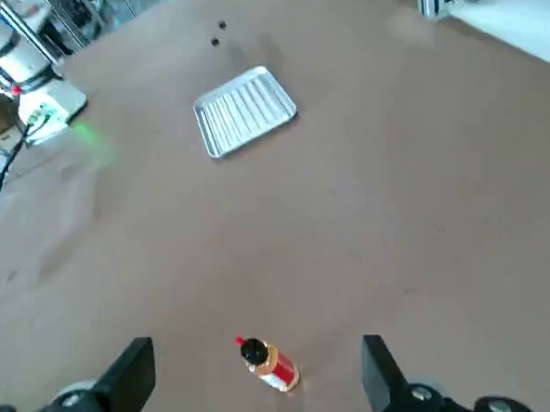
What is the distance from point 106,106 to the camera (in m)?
1.118

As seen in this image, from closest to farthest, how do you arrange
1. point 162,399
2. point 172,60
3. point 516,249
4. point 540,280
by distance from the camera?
point 540,280 < point 516,249 < point 162,399 < point 172,60

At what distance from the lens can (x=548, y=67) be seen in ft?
1.826

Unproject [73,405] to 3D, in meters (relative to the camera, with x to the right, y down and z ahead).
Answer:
(-0.054, 0.053, 0.095)

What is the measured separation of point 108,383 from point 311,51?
878mm

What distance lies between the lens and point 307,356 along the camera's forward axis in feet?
1.364

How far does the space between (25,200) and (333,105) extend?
804mm

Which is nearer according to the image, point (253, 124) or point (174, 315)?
point (174, 315)

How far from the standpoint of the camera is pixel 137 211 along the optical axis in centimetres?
71.8

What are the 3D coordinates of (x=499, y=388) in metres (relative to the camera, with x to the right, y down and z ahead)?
(0.211, 0.172, 0.330)

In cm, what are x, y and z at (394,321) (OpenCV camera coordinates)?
(13.6, 13.2, 40.4)

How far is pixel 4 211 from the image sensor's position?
0.933 m

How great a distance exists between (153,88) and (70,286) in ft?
2.120

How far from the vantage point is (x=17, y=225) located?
33.76 inches

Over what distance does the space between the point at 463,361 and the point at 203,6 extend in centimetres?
145.9

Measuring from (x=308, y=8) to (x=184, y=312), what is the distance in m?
0.906

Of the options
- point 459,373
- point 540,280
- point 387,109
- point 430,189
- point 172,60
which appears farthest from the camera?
point 172,60

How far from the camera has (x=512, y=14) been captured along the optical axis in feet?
2.207

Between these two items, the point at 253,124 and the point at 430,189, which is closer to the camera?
the point at 430,189

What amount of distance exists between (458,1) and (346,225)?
0.608 m

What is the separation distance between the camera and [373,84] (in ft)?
2.273

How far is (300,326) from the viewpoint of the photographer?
44.3 cm

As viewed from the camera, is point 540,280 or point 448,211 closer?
point 540,280
